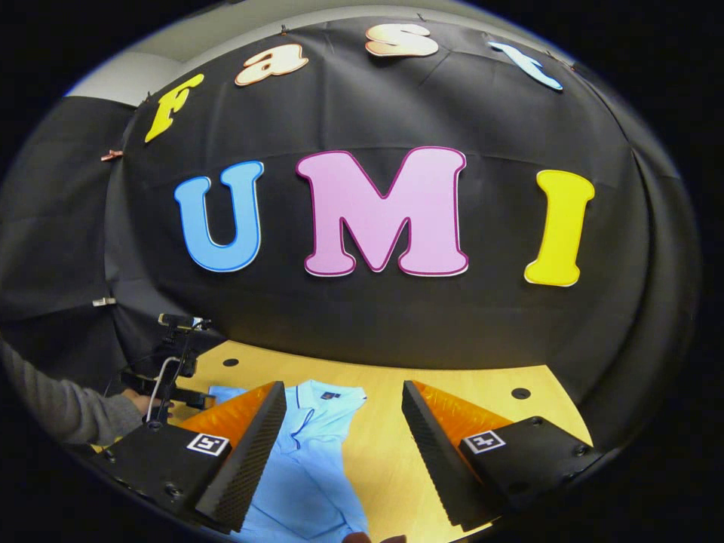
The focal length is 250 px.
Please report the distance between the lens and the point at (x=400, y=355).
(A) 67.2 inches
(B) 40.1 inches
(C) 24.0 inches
(C)
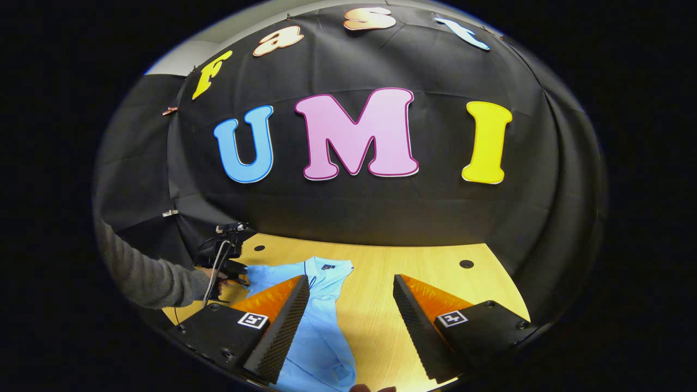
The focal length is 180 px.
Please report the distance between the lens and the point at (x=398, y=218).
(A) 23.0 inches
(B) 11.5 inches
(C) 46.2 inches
(A)
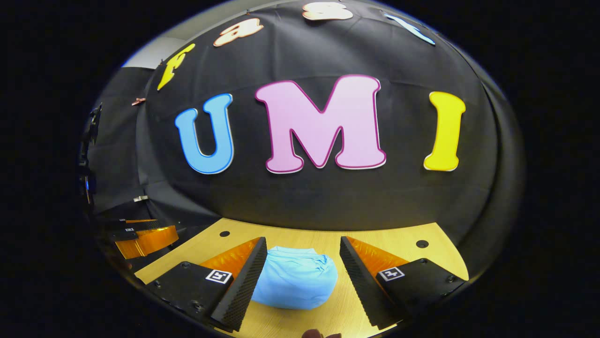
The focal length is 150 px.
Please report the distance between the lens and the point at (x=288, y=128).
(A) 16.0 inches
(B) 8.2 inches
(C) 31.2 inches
(A)
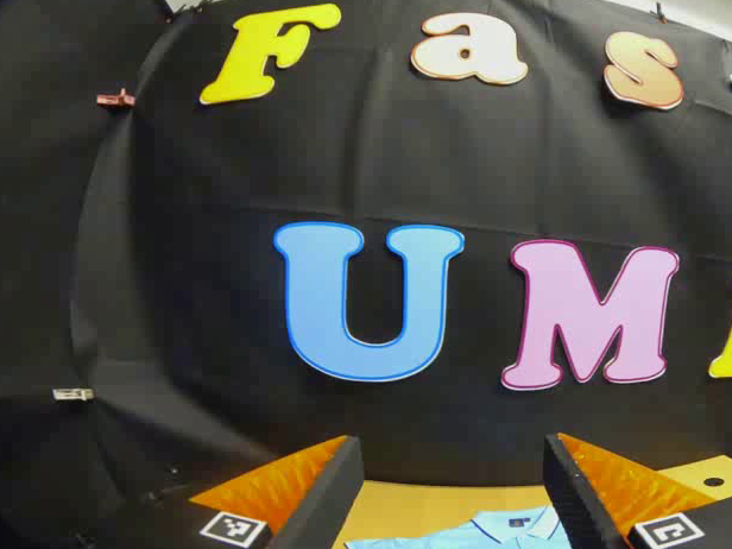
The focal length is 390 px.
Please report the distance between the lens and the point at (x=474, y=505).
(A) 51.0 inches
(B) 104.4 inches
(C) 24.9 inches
(C)
